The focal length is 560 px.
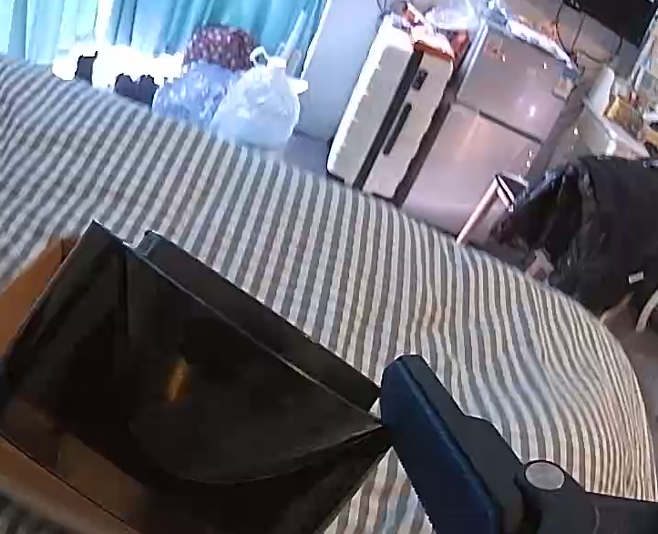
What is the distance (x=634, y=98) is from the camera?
6.565 ft

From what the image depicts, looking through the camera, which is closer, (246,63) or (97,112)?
(97,112)

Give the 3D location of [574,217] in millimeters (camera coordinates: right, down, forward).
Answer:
(648, -109, 1368)

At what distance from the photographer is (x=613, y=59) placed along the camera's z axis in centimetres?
207.6

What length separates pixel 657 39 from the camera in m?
1.933

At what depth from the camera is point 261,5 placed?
2246 millimetres

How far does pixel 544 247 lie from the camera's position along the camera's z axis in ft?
4.713

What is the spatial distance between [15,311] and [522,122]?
1.928m

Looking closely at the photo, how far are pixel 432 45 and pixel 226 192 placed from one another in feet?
4.505

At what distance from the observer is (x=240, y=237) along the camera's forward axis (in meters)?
0.634

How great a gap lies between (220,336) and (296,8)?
7.863ft

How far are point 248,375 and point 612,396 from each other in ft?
2.358

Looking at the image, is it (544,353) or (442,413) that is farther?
(544,353)

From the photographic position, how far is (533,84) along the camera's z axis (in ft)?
6.122

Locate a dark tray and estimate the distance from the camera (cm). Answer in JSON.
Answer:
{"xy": [192, 395], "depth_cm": 9.9}

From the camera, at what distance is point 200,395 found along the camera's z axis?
0.099m

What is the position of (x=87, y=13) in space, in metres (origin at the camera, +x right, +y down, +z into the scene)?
(-0.972, -1.060, 2.015)

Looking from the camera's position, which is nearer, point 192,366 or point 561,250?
point 192,366
